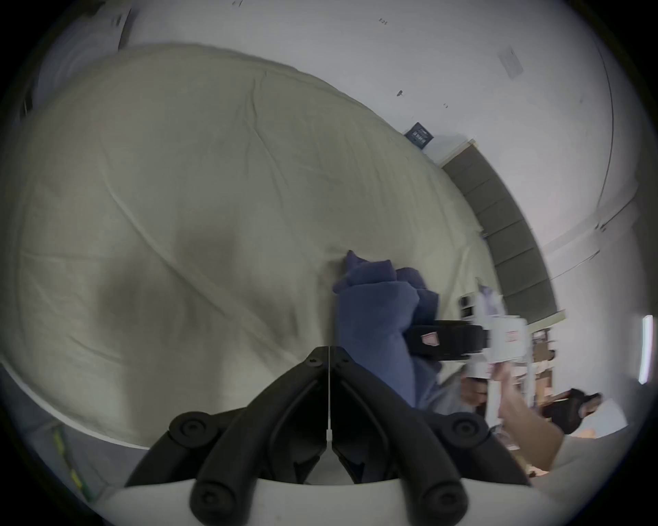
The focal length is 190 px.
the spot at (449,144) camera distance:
40.1 inches
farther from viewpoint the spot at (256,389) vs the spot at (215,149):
the spot at (215,149)
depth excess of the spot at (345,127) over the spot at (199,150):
9.7 inches
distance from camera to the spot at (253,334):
5.7 inches
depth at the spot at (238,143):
8.2 inches
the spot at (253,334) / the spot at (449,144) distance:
60.3 inches
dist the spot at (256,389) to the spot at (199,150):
10.2 inches
